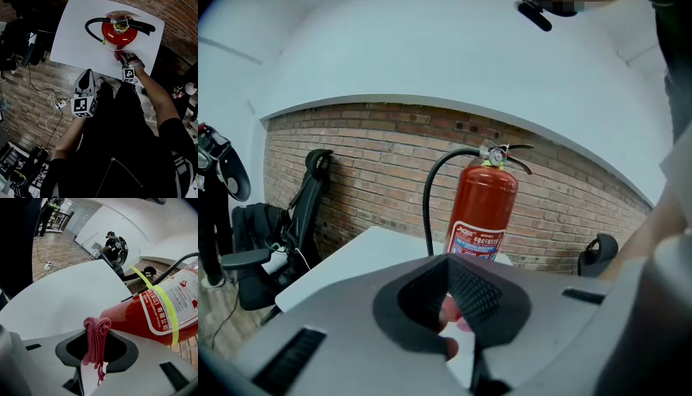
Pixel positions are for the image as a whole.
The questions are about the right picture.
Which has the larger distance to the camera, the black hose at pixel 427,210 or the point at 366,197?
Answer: The point at 366,197
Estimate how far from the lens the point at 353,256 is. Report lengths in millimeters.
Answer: 439 mm
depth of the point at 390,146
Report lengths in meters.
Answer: 0.640 m
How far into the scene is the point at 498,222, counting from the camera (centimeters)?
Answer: 23.2 cm
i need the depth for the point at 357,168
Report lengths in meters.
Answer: 0.675 m
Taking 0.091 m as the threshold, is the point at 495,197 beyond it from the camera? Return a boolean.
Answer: True
